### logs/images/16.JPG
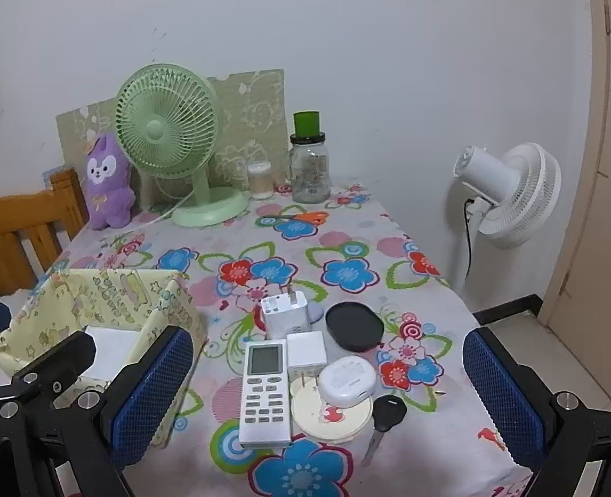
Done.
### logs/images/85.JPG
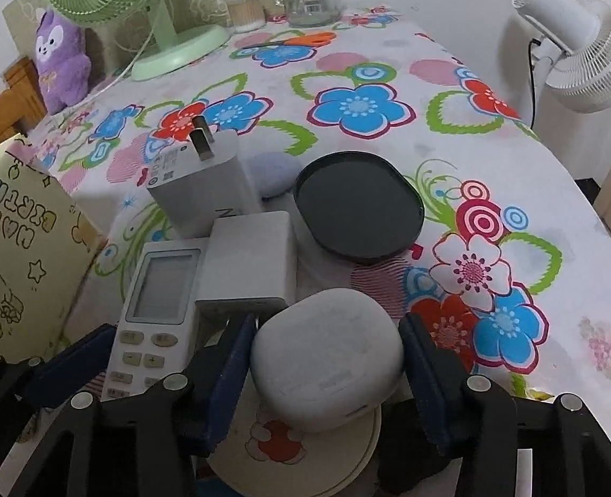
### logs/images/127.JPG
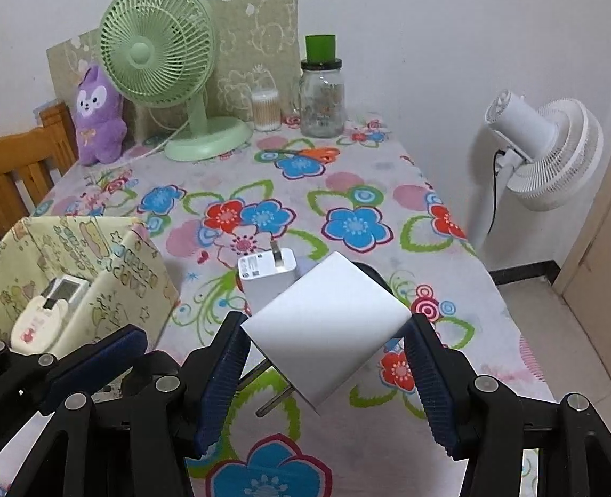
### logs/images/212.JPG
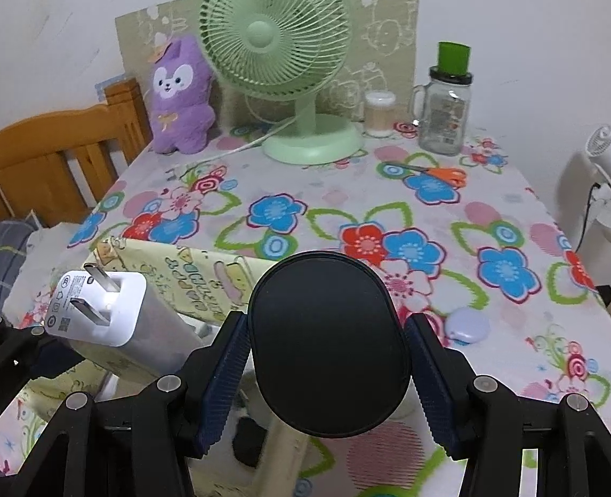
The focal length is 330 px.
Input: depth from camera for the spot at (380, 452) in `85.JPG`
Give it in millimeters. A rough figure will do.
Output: roughly 101 mm
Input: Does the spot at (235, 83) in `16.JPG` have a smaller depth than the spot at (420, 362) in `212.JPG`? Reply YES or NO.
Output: NO
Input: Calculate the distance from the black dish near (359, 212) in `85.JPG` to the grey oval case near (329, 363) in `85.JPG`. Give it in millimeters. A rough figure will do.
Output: roughly 78 mm
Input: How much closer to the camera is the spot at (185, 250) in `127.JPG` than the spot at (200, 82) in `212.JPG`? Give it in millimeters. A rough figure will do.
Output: 144 mm
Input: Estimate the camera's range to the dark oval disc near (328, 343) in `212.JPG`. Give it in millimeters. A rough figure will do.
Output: roughly 114 mm
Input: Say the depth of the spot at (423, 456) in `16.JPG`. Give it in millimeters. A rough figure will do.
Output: roughly 224 mm
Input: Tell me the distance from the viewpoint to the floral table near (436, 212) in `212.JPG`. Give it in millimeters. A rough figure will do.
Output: roughly 396 mm
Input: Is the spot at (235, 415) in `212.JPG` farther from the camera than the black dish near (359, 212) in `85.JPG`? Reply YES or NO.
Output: YES
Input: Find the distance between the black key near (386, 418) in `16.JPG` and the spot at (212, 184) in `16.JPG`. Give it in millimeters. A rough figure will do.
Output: roughly 680 mm
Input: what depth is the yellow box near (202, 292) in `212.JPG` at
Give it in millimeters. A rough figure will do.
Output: roughly 251 mm
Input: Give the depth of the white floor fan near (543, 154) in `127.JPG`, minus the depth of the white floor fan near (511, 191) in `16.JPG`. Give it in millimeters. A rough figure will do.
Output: -128 mm
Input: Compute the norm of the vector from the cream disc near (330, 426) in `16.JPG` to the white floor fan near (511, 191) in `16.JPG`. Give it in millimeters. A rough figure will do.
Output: roughly 701 mm
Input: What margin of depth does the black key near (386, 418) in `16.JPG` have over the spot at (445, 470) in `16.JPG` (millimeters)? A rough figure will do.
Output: roughly 54 mm
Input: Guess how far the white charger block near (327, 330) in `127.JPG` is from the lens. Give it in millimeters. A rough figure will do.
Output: roughly 105 mm
